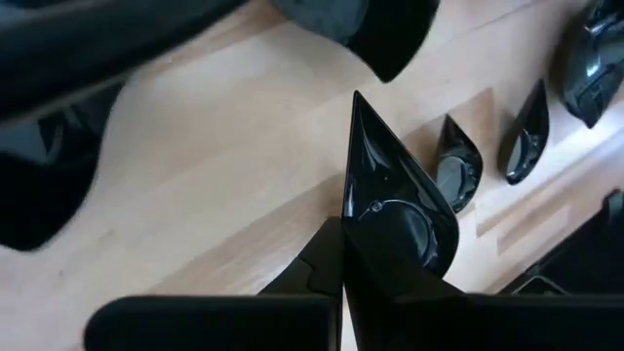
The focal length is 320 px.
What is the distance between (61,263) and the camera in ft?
0.471

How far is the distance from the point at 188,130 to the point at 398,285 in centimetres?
12.3

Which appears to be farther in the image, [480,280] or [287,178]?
[480,280]

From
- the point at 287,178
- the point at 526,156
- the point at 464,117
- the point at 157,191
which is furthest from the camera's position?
the point at 526,156

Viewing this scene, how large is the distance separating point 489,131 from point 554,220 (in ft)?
0.575

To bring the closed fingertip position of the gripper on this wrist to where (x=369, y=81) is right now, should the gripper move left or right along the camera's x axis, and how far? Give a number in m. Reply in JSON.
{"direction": "right", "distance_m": 0.021}

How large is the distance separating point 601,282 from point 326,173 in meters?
0.371

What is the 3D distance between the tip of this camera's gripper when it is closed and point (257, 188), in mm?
77

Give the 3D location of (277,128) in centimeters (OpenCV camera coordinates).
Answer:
(-1.9, -2.7, 16.7)

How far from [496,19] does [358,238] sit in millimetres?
201

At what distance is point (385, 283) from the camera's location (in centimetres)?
6.3

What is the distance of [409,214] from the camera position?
11.5 centimetres

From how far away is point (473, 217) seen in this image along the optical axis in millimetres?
269

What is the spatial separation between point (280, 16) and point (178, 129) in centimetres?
7.1

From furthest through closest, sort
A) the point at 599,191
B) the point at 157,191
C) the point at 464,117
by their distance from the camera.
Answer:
1. the point at 599,191
2. the point at 464,117
3. the point at 157,191

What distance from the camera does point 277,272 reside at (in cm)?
19.9

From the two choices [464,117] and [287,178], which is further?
[464,117]

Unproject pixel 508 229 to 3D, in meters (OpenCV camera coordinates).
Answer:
(0.186, 0.049, 0.300)

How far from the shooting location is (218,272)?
181mm

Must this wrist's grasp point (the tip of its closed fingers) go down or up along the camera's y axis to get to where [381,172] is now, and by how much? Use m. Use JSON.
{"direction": "up", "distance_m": 0.021}

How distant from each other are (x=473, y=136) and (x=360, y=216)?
6.61 inches

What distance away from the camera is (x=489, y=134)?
0.241 m

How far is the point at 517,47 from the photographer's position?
0.222 m

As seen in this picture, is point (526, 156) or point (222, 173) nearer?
point (222, 173)

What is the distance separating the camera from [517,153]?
0.805 feet

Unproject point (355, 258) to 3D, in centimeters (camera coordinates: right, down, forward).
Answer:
(1.1, 2.1, 8.2)

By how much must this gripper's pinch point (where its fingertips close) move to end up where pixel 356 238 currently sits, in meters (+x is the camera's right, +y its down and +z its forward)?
(0.001, -0.003, -0.023)
